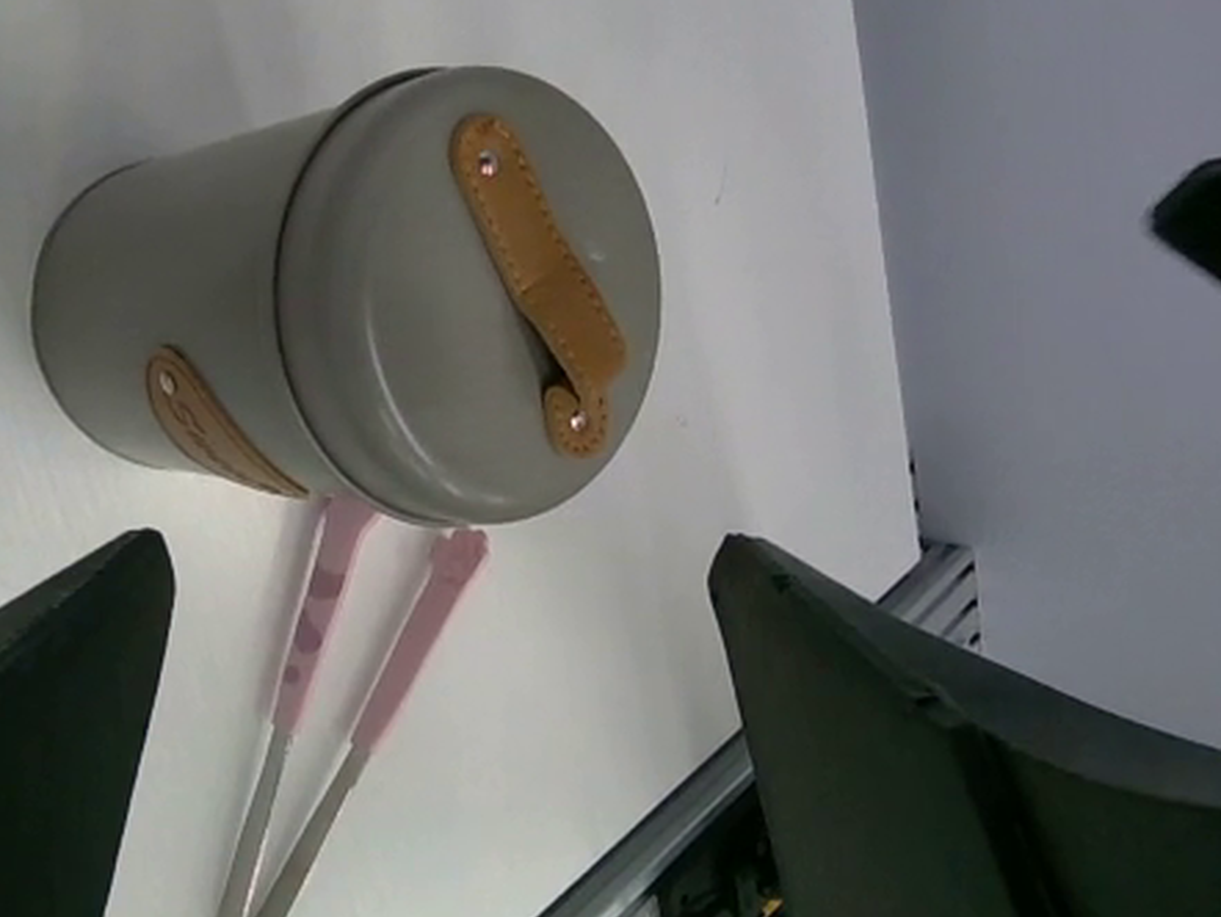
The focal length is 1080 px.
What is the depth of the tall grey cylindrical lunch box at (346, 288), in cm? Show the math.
True span ≈ 8.5 cm
Endpoints: (346, 103), (346, 493)
Apparent span = 493 - 103 = 390 px
Depth = focal length · true span / apparent span = 1080 · 8.5 / 390 = 23.5 cm
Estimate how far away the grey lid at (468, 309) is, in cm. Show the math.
True span ≈ 9.8 cm
Endpoints: (468, 70), (468, 520)
Apparent span = 520 - 70 = 450 px
Depth = focal length · true span / apparent span = 1080 · 9.8 / 450 = 23.5 cm
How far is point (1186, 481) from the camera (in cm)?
70.3
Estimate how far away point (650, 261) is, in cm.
27.0
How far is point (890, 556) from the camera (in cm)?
73.3
